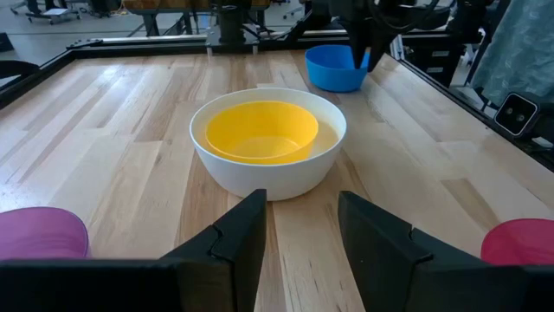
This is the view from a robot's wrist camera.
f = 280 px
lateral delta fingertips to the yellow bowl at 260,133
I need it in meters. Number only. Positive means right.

-0.035

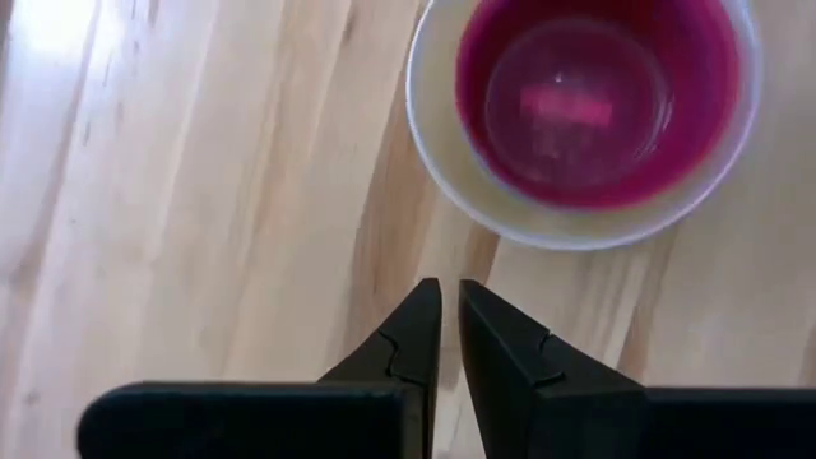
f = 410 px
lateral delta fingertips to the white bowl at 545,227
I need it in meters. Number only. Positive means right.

0.054

